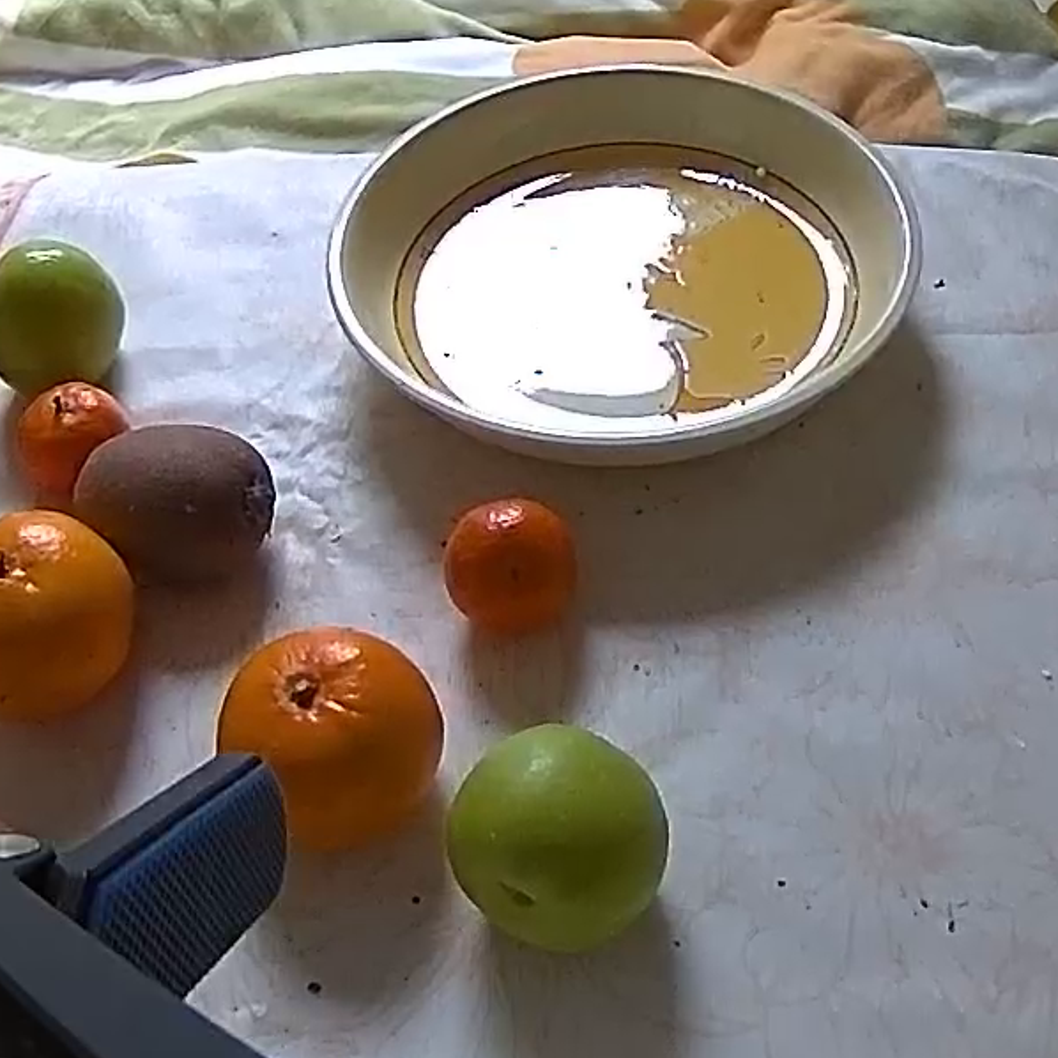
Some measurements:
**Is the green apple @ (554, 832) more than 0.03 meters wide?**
Yes.

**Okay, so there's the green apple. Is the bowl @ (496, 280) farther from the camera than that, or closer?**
Farther.

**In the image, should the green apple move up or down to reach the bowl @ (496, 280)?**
Up.

